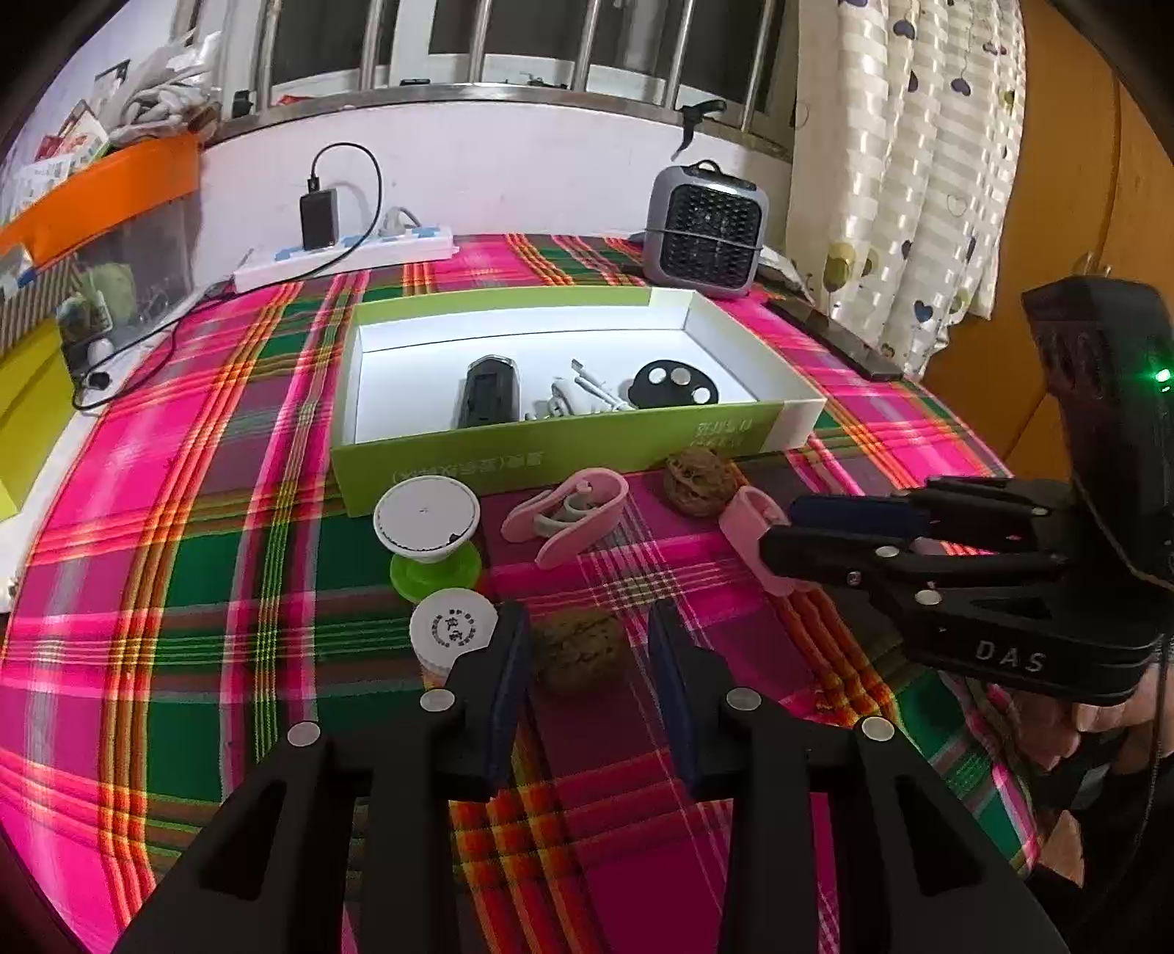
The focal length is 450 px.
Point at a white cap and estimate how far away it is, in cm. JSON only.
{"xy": [453, 632], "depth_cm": 12.1}
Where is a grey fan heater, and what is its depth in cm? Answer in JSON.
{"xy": [709, 232], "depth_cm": 37.3}
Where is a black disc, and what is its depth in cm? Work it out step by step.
Pixel: (672, 386)
Opposite edges: (629, 386), (711, 380)
Span in pixels = sqrt((711 - 629)^2 + (386 - 380)^2) = 82 px
Physical span: about 4.5 cm
Distance from the camera = focal length * physical span / span in pixels = 450 * 4.5 / 82 = 24.7 cm
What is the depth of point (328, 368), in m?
0.244
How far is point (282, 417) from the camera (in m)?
0.206
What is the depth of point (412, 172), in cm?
43.2
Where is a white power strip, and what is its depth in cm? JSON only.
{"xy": [356, 260], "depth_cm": 38.7}
